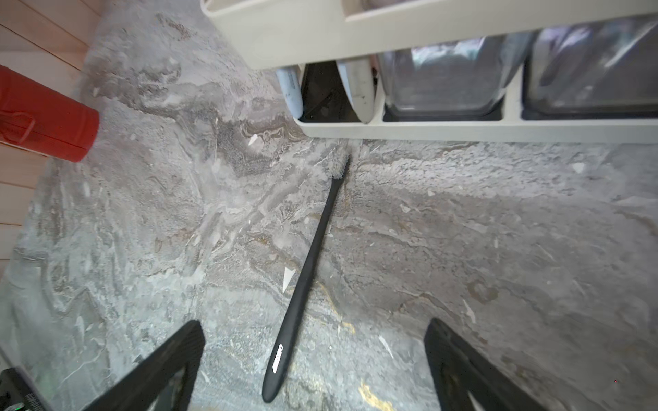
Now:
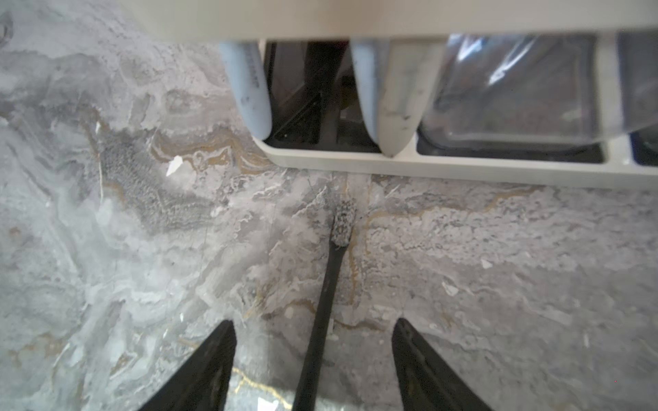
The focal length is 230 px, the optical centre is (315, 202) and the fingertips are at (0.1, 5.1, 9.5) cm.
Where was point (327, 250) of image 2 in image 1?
[331, 184]
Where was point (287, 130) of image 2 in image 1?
[312, 113]
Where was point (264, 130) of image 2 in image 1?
[298, 112]
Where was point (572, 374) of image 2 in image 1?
[482, 265]
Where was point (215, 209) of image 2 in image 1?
[272, 163]
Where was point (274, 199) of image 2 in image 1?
[304, 156]
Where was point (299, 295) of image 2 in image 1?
[313, 210]
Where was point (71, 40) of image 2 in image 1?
[207, 75]
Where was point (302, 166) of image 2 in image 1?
[321, 135]
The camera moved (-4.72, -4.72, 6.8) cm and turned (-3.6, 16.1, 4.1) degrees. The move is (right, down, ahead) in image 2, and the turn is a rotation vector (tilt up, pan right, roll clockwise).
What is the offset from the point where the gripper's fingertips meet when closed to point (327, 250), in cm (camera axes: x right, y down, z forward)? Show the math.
In image 1: (331, 184)
Lens distortion: small
With the camera's turn undone = (331, 184) rotated by (3.6, -16.1, -4.1) degrees = (264, 170)
Shift in y = 170 - 250 = -80 px
Pixels from centre = 170 - 202 = -32 px
Depth = (focal length * move down - pixels from centre * move ahead) / shift = (230 * (-4.72) - (-32) * 6.8) / (-80) = (-1085.6 - (-217.6)) / (-80) = -868 / (-80) = 10.8 cm
Right of the camera ~ 0.5 cm
Down from the camera ~ 2.1 cm
From the fingertips = (right, down, depth) - fingertips = (0.5, 2.1, 10.8) - (0.1, 5.1, 9.5) = (0.4, -3.0, 1.3) cm
Would closing now pinch that exact spot? no
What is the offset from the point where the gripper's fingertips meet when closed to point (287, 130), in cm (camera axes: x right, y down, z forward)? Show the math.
In image 1: (312, 113)
Lens distortion: small
With the camera's turn undone = (312, 113) rotated by (3.6, -16.1, -4.1) degrees = (237, 94)
Shift in x = 237 - 287 = -50 px
Pixels from centre = 237 - 315 = -78 px
Depth = (focal length * move right - pixels from centre * move ahead) / shift = (230 * (-4.72) - (-78) * 6.8) / (-50) = (-1085.6 - (-530.4)) / (-50) = -555.2 / (-50) = 11.1 cm
Right of the camera ~ -1.4 cm
Down from the camera ~ -3.3 cm
From the fingertips = (right, down, depth) - fingertips = (-1.4, -3.3, 11.1) - (0.1, 5.1, 9.5) = (-1.5, -8.4, 1.6) cm
Would closing now pinch that exact spot? no
